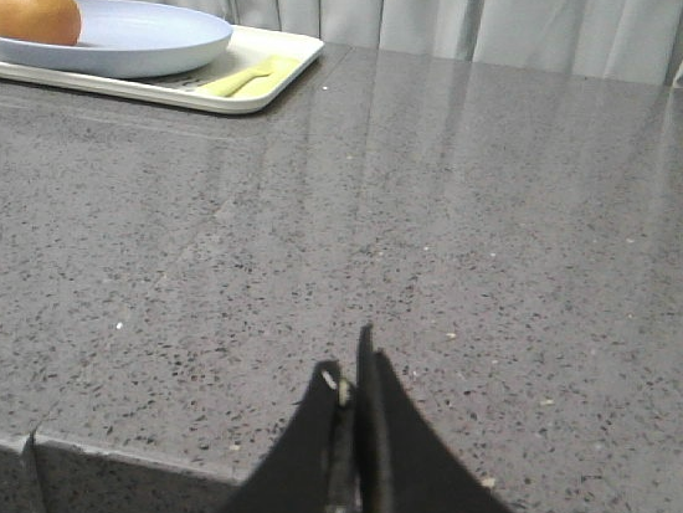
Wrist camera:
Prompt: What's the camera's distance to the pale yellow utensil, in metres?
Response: 0.532

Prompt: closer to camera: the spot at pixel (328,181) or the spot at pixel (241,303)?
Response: spot at pixel (241,303)

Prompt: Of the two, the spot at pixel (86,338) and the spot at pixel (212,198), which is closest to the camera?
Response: spot at pixel (86,338)

